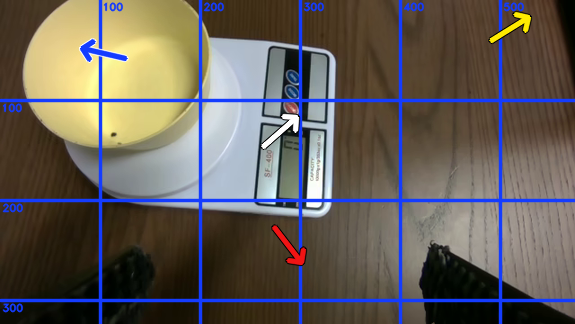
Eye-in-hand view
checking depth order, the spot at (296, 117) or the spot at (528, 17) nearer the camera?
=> It looks like the spot at (296, 117) is nearer.
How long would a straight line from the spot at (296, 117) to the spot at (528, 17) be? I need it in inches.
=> 10.4 inches
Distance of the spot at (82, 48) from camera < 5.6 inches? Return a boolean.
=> false
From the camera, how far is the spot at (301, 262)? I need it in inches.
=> Around 9.4 inches.
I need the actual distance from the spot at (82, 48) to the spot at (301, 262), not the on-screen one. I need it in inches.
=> approx 9.1 inches
